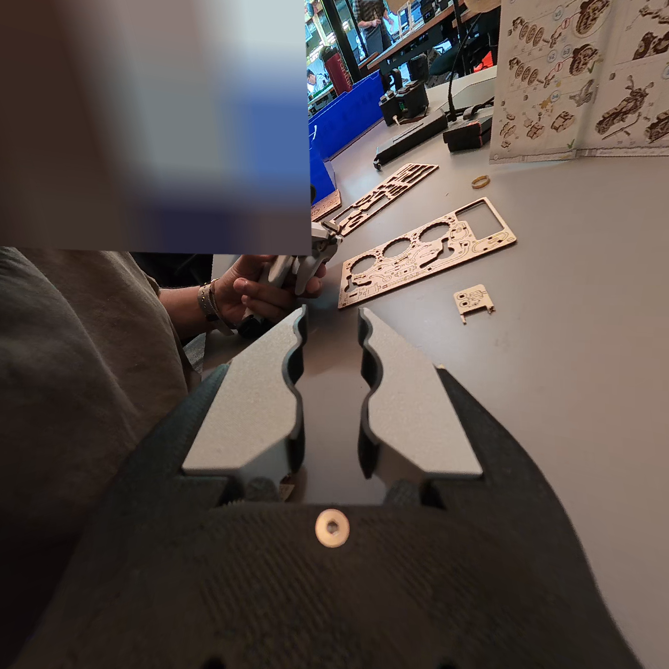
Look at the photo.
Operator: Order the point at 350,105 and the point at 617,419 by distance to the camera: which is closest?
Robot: point at 617,419
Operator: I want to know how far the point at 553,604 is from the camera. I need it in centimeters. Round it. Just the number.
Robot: 4
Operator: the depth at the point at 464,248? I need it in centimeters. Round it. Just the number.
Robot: 25
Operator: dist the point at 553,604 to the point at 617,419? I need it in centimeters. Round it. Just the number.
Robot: 12
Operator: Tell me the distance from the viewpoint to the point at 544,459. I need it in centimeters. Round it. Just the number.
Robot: 13
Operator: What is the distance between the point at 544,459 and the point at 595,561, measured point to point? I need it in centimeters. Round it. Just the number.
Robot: 4
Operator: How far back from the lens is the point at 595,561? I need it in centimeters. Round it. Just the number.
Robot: 10
